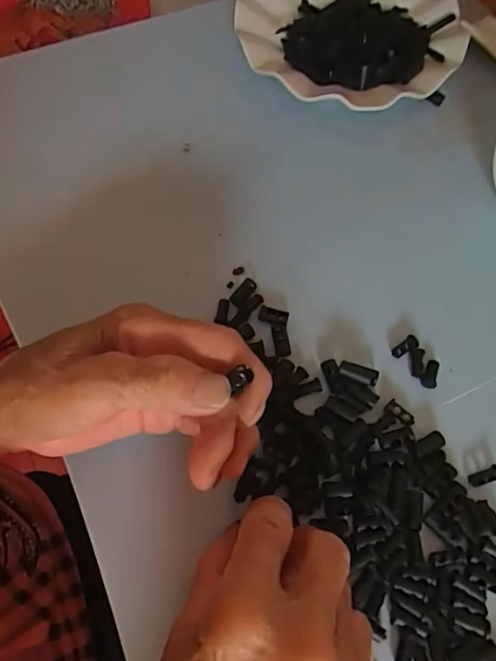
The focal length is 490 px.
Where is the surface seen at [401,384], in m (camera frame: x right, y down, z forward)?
(0.088, 0.031, 0.284)

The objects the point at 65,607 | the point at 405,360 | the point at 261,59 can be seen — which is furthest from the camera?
the point at 261,59

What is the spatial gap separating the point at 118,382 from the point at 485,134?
348 mm

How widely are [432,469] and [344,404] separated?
0.176ft

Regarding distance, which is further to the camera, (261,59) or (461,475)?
(261,59)

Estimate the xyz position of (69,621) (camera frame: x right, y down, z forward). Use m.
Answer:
(-0.122, 0.197, 0.335)

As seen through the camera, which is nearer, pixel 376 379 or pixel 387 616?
pixel 387 616

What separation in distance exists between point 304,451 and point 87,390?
12.5 cm

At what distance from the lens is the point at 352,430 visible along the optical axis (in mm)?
263

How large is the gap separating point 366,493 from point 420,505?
0.090 feet

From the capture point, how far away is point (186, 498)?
315 millimetres

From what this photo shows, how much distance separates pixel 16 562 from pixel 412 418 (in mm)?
271

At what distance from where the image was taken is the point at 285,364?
0.912ft

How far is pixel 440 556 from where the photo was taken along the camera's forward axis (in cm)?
24.0

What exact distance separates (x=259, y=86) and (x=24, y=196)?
0.259 metres

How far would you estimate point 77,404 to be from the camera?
187mm

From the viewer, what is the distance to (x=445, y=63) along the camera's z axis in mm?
369

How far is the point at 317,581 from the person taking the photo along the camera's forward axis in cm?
18.4

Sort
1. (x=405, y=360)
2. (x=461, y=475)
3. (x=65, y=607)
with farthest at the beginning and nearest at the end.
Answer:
(x=65, y=607) > (x=405, y=360) > (x=461, y=475)

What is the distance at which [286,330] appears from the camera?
11.47 inches

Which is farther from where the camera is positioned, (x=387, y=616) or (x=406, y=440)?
(x=406, y=440)

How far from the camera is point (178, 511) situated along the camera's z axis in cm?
31.3

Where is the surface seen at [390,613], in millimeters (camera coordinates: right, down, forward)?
(65, 129, 230)
